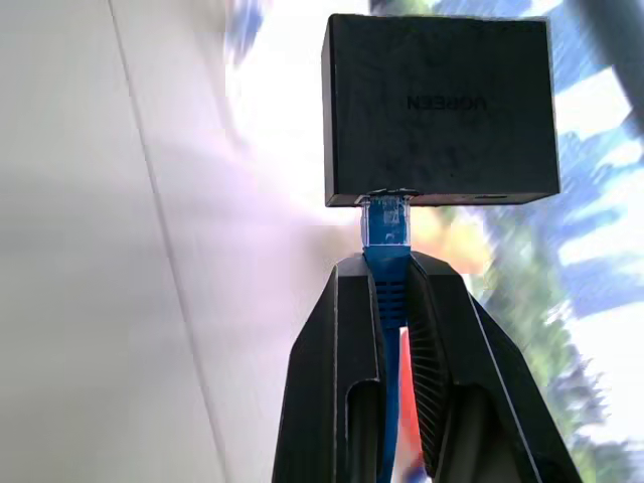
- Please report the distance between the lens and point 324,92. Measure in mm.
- 100 millimetres
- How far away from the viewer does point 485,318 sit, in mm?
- 72 millimetres
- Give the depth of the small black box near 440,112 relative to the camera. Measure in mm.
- 90 millimetres
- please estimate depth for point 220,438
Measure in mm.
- 202 millimetres
